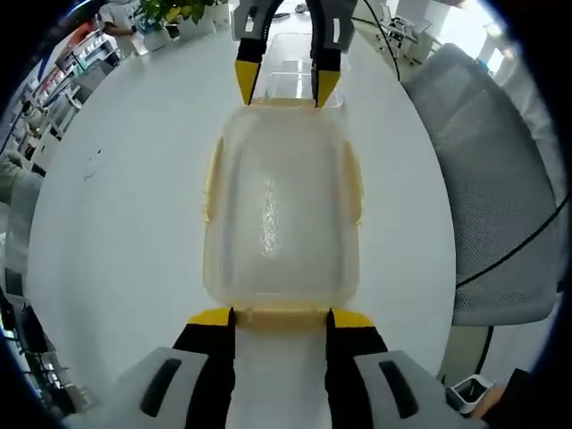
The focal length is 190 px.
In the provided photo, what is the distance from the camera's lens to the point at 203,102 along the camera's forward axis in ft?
0.759

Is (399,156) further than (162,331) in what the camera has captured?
Yes

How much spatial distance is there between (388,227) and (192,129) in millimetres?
270

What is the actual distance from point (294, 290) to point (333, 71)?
18.2 centimetres

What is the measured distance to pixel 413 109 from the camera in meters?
0.230

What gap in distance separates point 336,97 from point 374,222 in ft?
0.622

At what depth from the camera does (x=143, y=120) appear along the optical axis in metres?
0.233

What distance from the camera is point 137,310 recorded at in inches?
5.91

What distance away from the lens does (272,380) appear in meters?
0.134

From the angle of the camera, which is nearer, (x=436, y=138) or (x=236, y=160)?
(x=236, y=160)

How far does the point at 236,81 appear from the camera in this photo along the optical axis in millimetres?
244

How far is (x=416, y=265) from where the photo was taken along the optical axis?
16.2 cm

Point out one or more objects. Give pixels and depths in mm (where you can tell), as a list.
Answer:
- end latch (281, 313): 109 mm
- clear plastic container (281, 214)
- white table (116, 223)
- grey mesh chair (500, 197)

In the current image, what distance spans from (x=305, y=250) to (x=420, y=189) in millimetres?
171

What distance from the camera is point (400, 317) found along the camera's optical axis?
14.8cm

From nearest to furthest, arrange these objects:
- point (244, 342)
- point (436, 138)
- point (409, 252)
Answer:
point (244, 342)
point (409, 252)
point (436, 138)

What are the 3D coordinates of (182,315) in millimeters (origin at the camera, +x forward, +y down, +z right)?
(152, 96, -102)

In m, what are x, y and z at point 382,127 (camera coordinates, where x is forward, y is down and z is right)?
(0.212, -0.128, 0.134)
